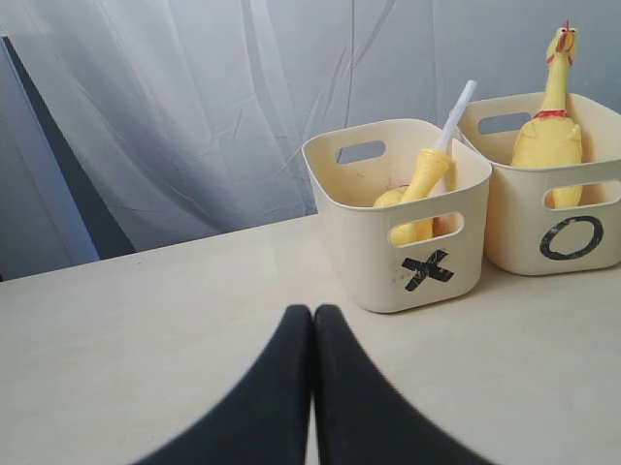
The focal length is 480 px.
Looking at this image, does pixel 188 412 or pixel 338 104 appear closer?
pixel 188 412

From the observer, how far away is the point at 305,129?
0.867m

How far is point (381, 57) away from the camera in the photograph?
82.4cm

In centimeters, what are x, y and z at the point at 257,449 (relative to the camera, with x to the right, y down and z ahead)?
(-0.7, 3.0, 6.1)

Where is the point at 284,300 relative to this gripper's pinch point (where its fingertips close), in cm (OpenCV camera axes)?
(-3.2, 8.0, 47.3)

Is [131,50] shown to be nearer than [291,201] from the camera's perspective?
Yes

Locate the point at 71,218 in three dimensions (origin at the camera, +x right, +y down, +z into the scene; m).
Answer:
(-0.508, 0.016, 1.030)

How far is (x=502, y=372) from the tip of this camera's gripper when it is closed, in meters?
0.395

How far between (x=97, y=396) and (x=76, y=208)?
0.613 m

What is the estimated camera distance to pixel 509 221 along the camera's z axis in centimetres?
55.6

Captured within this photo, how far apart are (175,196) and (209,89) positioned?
259mm

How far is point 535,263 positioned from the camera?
1.838ft

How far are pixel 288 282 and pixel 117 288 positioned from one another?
0.249 meters

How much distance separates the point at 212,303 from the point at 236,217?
1.291ft

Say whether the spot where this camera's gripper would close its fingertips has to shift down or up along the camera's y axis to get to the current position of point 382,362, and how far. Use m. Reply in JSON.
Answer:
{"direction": "down", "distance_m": 0.121}

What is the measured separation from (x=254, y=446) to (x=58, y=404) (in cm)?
53.5

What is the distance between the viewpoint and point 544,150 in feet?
1.876

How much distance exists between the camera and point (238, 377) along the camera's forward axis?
494 millimetres

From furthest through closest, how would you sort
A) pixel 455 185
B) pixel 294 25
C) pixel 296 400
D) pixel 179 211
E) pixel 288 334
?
pixel 179 211 > pixel 294 25 > pixel 455 185 > pixel 288 334 > pixel 296 400

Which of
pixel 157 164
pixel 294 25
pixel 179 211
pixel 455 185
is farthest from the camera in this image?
pixel 179 211

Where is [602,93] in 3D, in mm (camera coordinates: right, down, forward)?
(558, -225, 920)

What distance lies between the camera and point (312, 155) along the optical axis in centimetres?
65.6

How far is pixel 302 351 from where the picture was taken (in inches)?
3.61

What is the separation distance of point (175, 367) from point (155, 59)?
0.532 meters

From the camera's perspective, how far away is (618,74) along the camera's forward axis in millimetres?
905

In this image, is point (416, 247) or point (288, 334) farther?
point (416, 247)

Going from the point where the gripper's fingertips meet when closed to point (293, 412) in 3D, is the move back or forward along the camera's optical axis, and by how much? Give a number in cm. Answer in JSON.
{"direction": "back", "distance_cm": 4.8}
